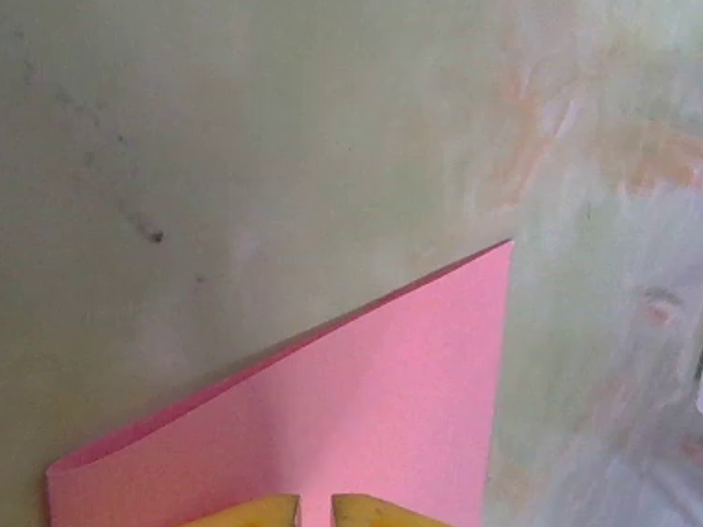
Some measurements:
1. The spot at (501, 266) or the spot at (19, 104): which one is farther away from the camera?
The spot at (501, 266).
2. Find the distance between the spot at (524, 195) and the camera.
Roughly 5.6 in.
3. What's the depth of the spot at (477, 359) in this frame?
Roughly 5.6 in.
